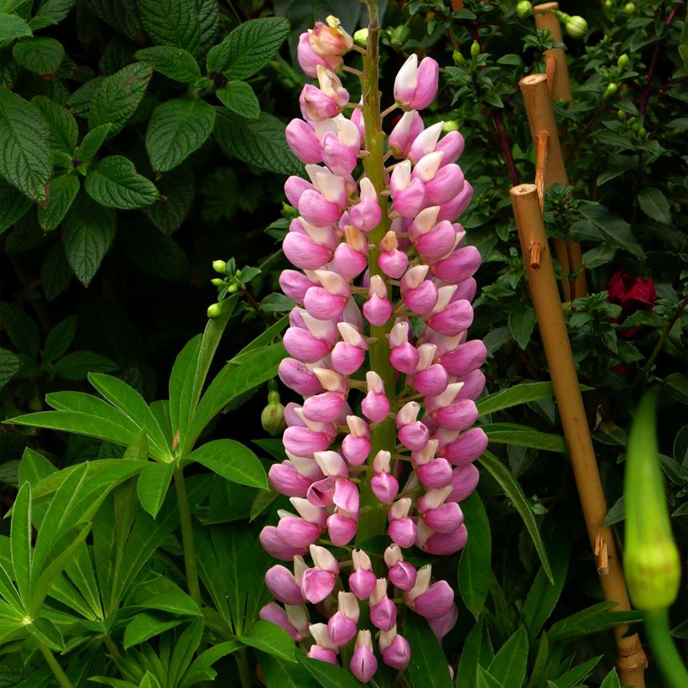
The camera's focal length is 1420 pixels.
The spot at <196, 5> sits 82.5 cm from the camera.
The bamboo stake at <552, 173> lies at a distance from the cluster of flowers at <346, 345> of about 18.7 cm.
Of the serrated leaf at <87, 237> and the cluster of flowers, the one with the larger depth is the serrated leaf.
